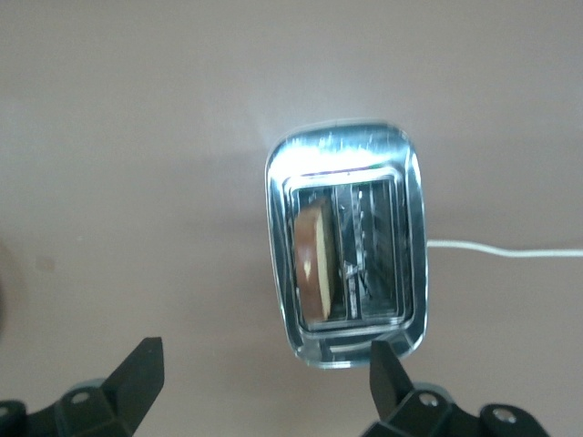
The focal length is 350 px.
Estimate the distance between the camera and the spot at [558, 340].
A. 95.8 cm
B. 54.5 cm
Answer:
B
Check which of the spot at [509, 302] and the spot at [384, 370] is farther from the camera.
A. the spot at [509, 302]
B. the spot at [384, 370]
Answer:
A
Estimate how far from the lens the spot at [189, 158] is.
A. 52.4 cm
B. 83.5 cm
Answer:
A
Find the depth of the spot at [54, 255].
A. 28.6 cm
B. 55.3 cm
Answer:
B
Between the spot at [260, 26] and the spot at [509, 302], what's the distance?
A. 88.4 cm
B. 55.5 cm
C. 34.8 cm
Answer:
B
